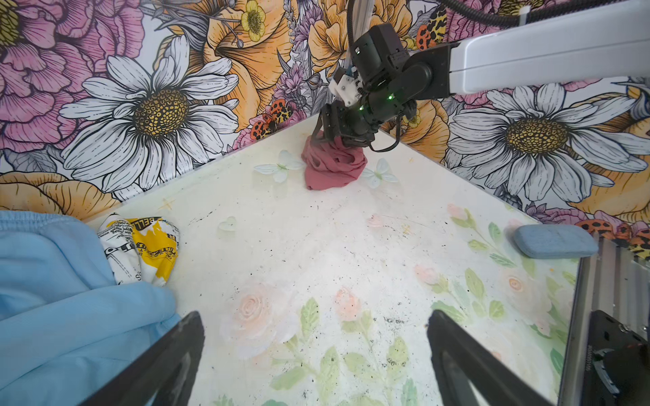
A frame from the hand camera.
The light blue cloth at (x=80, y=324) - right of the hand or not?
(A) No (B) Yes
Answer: A
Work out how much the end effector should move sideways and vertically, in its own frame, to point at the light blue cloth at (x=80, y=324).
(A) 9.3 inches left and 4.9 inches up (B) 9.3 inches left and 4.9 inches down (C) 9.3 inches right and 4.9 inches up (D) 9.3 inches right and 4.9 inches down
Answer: B
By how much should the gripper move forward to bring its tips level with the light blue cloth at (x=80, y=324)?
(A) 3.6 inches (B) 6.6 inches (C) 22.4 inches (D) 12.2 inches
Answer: A
